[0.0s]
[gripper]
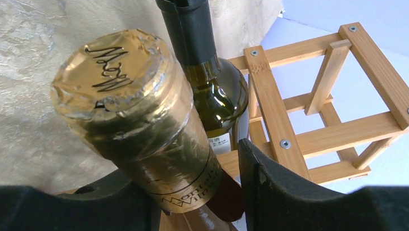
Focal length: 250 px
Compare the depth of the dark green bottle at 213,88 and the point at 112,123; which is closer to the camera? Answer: point at 112,123
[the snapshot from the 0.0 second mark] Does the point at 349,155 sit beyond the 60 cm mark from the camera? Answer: No
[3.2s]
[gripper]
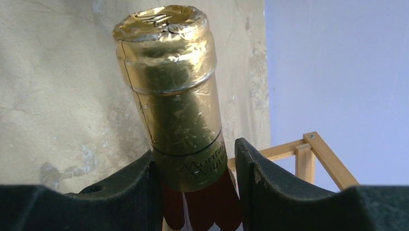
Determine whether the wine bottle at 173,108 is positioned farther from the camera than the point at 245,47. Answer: No
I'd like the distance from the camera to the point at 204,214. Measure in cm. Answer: 12.2
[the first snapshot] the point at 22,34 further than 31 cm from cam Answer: No
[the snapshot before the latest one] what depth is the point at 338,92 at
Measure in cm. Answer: 45.5
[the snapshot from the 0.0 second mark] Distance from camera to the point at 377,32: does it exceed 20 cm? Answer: Yes
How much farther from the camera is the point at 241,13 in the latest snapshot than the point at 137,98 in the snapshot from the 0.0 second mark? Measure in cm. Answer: 36.5
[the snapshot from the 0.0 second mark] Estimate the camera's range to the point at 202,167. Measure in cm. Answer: 9.5
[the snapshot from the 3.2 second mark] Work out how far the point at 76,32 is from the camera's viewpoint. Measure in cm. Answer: 22.3
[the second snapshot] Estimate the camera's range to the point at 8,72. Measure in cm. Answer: 19.0
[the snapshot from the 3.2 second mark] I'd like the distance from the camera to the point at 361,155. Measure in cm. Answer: 51.8
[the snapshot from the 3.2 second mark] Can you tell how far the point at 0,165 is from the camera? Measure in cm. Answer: 19.7
